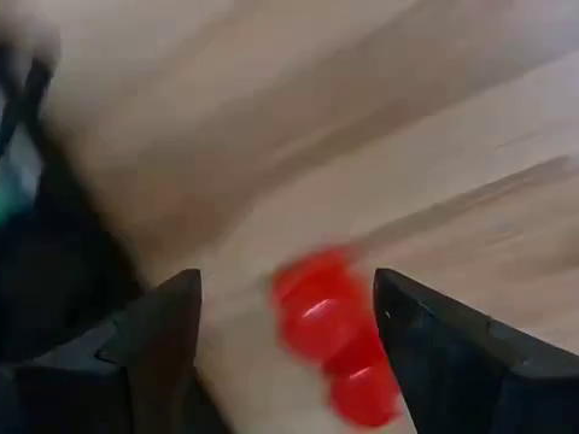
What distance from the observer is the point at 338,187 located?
0.536 feet

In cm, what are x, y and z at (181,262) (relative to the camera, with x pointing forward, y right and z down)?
(18.4, -5.2, 2.2)

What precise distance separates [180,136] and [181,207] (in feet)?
0.106

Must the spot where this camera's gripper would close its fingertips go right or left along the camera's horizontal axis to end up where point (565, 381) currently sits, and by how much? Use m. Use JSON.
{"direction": "right", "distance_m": 0.034}

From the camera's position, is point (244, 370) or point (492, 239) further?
point (244, 370)

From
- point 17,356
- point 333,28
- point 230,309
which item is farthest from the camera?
point 230,309

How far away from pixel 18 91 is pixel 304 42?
12.9 centimetres

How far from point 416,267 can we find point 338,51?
0.304 feet

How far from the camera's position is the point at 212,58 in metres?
0.154

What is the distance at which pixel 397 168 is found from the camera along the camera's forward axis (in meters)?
0.158

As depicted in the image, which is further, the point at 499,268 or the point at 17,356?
the point at 499,268

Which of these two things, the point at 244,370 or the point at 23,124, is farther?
the point at 244,370

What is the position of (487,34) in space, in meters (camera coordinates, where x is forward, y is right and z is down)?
(0.140, 0.068, -0.063)

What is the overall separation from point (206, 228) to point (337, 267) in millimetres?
61

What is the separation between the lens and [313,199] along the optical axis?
16.6 centimetres

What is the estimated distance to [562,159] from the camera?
149mm

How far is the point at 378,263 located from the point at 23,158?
6.30 inches

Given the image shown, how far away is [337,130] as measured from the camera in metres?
0.157

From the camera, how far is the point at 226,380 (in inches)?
7.96

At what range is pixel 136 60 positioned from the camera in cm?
15.8

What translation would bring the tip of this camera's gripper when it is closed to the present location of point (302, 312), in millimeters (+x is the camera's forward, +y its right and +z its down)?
(35, 4, 15)

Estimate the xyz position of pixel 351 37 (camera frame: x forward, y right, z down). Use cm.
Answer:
(14.6, 2.3, -6.6)

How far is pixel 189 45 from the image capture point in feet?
0.505

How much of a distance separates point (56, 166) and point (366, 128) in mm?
138

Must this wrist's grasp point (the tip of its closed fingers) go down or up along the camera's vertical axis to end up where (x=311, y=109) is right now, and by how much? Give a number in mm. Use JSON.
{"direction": "up", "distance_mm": 62}

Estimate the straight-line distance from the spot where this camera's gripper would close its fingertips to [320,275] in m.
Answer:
0.049

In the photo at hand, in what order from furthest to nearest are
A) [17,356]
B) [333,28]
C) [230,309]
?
1. [230,309]
2. [333,28]
3. [17,356]
